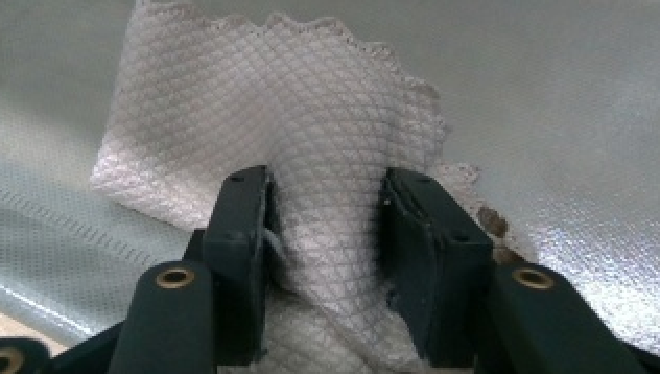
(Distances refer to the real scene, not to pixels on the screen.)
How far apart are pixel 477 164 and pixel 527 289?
70 mm

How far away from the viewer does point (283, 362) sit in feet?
0.27

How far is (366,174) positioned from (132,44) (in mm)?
64

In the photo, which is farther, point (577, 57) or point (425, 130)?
point (577, 57)

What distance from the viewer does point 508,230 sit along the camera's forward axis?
120mm

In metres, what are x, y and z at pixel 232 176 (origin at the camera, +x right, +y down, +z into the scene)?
(-0.021, -0.002, 0.095)

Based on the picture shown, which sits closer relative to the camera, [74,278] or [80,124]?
[74,278]

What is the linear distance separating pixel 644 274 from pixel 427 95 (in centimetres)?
7.0

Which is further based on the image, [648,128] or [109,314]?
[648,128]

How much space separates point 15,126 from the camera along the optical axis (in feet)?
0.42

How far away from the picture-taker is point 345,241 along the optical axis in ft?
0.29

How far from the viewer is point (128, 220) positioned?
0.330ft

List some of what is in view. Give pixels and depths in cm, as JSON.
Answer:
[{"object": "white quilted cloth", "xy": [283, 103], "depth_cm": 9.5}, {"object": "silver mat", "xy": [575, 51], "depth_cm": 15.9}]

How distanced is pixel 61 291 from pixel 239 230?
63 mm

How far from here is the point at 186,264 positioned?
0.07 m

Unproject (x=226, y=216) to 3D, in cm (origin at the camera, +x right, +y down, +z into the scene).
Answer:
(-1.8, 0.5, 7.7)

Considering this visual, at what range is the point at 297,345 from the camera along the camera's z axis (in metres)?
0.08

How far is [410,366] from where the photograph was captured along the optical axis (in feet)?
0.27
